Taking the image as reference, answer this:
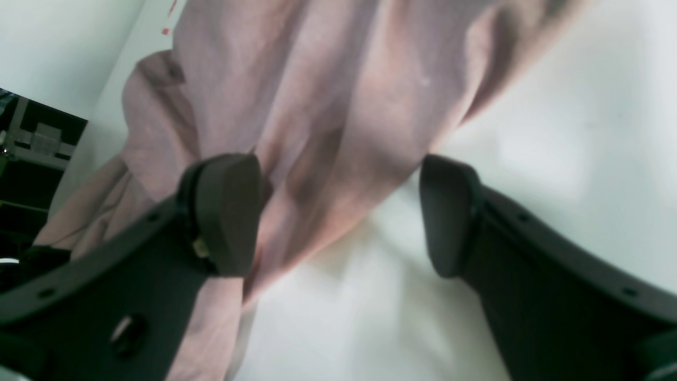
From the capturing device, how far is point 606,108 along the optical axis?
95 millimetres

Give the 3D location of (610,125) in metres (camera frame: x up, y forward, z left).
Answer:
(0.021, 0.093, -0.088)

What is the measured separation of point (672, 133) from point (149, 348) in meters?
0.15

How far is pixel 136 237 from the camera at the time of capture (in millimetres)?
65

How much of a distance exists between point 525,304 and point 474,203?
25mm

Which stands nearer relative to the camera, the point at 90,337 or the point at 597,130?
the point at 90,337

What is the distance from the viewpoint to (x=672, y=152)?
84 millimetres

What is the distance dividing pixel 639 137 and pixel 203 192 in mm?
130

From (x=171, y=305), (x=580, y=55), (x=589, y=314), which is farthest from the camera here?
(x=580, y=55)

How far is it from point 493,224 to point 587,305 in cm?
2.4

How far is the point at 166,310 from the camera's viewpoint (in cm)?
6.9

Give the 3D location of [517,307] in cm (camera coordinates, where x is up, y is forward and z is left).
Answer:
(-2.6, 6.5, -4.0)

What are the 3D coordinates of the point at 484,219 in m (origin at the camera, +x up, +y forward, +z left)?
(-0.007, 0.072, -0.036)

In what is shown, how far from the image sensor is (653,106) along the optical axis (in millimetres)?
88

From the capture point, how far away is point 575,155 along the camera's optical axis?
0.316 ft

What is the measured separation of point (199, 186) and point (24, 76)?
59.5 centimetres

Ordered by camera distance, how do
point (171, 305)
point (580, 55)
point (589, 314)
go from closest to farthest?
point (589, 314) → point (171, 305) → point (580, 55)

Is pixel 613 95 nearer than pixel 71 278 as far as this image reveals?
No

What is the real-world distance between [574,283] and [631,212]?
57 mm

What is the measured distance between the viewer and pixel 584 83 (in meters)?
0.10

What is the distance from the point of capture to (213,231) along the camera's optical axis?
0.08 metres

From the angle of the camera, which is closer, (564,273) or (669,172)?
(564,273)

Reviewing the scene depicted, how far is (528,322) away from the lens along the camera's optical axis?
6.2 centimetres
